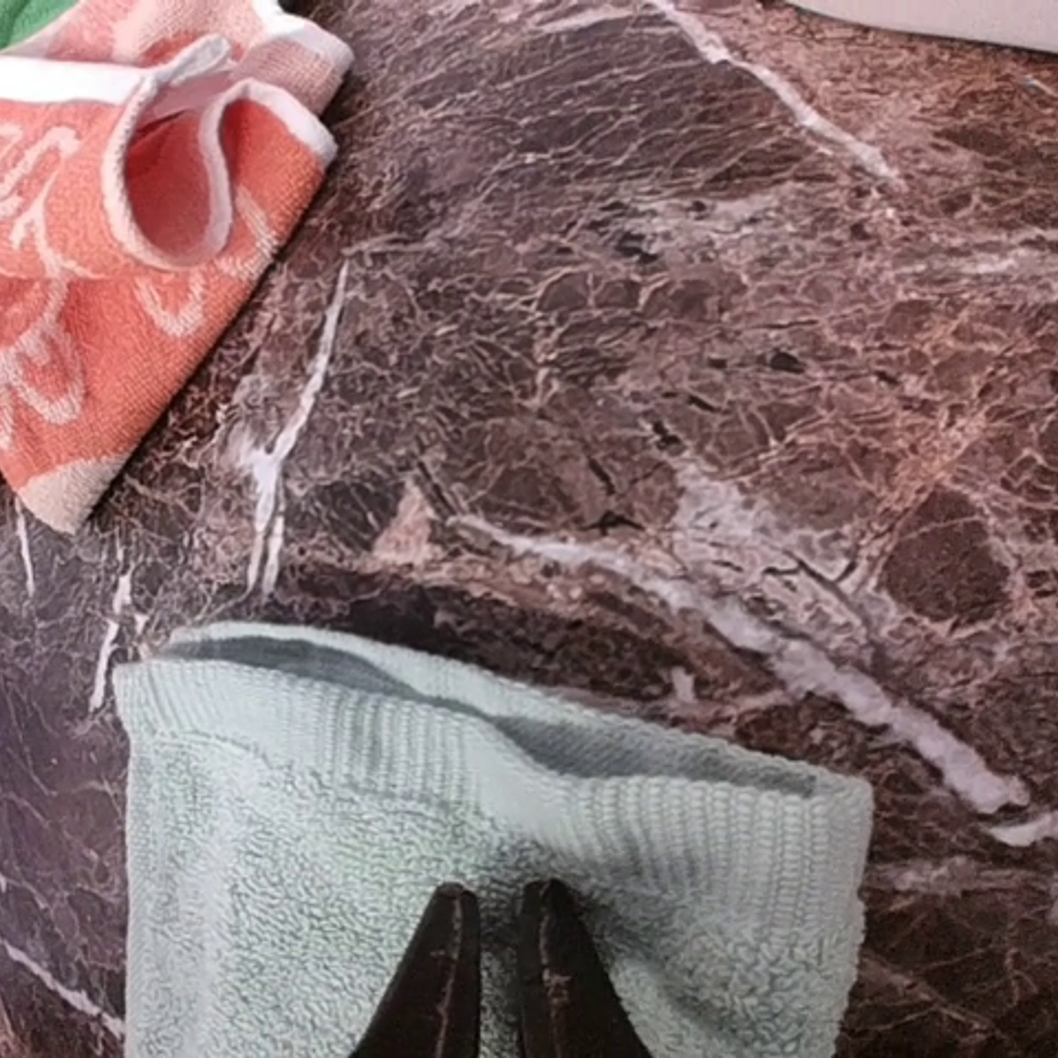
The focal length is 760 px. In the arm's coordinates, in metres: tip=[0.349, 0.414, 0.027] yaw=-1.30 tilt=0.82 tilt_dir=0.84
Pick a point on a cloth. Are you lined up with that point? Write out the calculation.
Cloth: pixel (322, 776)
Spot straight below the gripper: (499, 913)
Error right in the image ≈ -0.031 m
Error up in the image ≈ 0.017 m
Image right, in the arm's axes = (cos(yaw), sin(yaw)) = (cos(-1.30), sin(-1.30)) = (0.267, -0.964)
Image up, in the arm's axes = (-sin(yaw), cos(yaw)) = (0.964, 0.267)
Move = error right × image right + error up × image up = -0.031 × (0.267, -0.964) + 0.017 × (0.964, 0.267) = (0.008, 0.034) m
Target = tip + move = (0.349, 0.414) + (0.008, 0.034) = (0.357, 0.448) m
Distance to move = √(0.008² + 0.034²) = 0.035 m
Lined up (within 0.02 m)? 0.035 ≥ 0.02, so no
